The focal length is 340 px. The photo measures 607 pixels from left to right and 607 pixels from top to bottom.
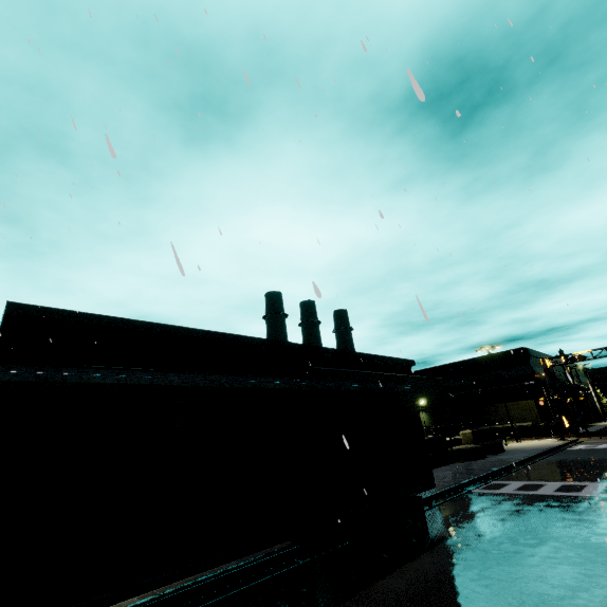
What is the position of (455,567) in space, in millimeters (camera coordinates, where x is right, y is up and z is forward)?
(3195, -5641, 7303)

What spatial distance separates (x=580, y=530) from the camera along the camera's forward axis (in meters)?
8.89

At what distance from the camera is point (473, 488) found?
50.1 ft

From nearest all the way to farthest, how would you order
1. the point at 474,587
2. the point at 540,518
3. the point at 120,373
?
the point at 120,373 < the point at 474,587 < the point at 540,518

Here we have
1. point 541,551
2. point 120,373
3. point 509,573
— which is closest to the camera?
point 120,373

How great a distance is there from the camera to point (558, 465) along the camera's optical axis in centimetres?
1971

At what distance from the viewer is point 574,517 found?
32.7 feet

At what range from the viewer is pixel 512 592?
605cm

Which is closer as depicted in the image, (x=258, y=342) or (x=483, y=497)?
(x=483, y=497)

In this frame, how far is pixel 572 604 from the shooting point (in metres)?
5.54

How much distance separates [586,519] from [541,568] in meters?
4.23

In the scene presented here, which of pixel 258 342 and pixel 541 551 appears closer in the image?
pixel 541 551

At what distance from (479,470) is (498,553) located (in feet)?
42.3

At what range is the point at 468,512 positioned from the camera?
1159cm

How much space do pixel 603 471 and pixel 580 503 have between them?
25.4 feet

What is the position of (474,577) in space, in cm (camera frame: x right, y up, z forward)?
(331, -540, 674)

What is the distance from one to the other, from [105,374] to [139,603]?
475cm

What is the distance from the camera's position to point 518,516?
10.6 metres

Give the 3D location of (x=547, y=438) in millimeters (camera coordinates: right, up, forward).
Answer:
(24633, -13871, 35389)

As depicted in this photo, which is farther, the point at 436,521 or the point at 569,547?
the point at 436,521

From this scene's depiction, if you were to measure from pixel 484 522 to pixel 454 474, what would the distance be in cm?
899

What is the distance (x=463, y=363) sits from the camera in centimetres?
5091

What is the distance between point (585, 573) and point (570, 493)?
8140 millimetres
